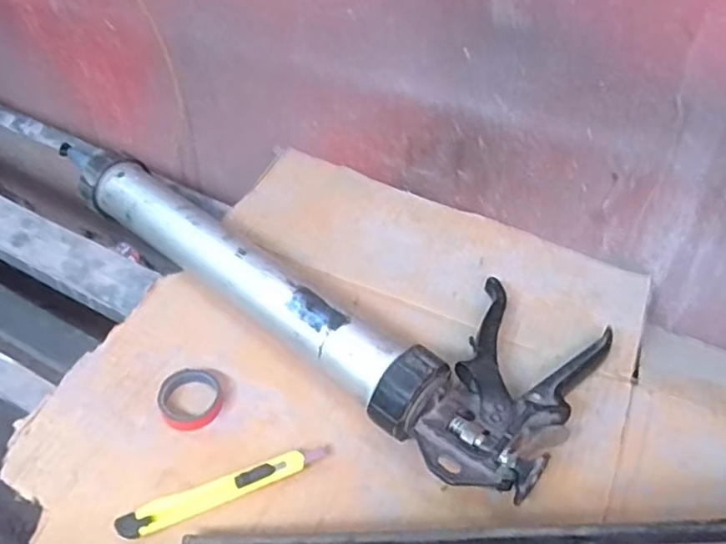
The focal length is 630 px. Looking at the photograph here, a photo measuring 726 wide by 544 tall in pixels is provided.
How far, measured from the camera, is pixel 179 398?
47.7cm

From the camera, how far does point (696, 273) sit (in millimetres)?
579

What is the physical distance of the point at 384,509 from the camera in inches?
17.01

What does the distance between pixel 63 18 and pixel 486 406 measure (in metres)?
0.676

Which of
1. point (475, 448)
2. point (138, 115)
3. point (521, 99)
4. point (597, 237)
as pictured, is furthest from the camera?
point (138, 115)

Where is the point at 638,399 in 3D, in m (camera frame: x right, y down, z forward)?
(0.215, 0.099, 0.491)

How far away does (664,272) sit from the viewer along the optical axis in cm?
58.9

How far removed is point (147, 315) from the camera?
0.541 m

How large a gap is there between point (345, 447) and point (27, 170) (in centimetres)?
85.7

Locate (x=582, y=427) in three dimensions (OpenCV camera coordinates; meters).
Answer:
(0.166, 0.118, 0.477)

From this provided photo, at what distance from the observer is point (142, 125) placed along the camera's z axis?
0.834 metres

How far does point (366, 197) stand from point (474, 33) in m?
0.199

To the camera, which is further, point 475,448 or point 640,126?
point 640,126

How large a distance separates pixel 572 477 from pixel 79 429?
361 millimetres

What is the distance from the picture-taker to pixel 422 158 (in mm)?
644

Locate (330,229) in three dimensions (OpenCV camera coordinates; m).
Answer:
(-0.032, -0.042, 0.623)

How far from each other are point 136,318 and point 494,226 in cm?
34.9

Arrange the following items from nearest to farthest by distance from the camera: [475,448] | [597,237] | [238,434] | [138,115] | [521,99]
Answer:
[475,448], [238,434], [521,99], [597,237], [138,115]

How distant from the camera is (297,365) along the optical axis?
1.701ft

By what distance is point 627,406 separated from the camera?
0.486m

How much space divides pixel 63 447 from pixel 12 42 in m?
0.666

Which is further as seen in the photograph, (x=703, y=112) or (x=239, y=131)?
(x=239, y=131)

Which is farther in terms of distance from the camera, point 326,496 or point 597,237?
point 597,237
